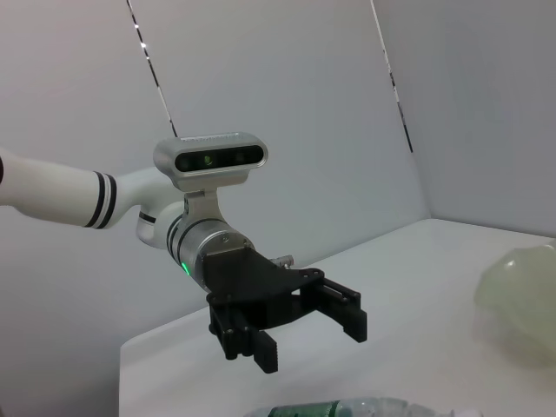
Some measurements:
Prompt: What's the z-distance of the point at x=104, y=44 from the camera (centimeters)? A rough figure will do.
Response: Roughly 84 centimetres

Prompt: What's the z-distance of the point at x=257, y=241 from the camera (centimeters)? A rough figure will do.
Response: Roughly 94 centimetres

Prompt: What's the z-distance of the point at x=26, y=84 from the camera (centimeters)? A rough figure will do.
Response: Roughly 80 centimetres

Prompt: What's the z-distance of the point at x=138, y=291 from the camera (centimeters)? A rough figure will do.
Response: Roughly 89 centimetres

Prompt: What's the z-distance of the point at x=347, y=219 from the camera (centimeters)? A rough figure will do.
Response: Roughly 98 centimetres

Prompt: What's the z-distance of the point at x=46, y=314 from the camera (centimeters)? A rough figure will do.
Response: Roughly 84 centimetres

